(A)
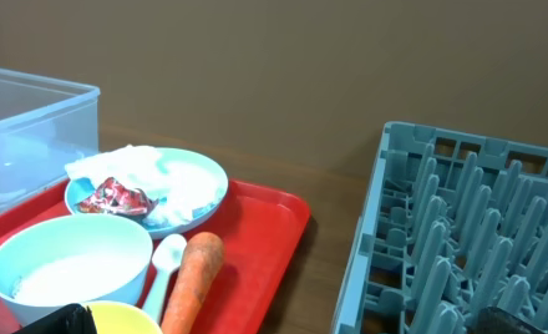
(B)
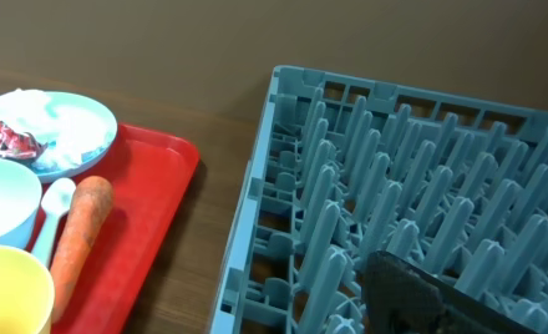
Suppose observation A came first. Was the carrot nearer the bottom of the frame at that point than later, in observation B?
Yes.
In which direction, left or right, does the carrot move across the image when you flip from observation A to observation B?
Left.
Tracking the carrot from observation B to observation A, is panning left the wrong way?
Yes.
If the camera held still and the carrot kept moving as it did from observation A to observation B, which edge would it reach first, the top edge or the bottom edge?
The top edge.
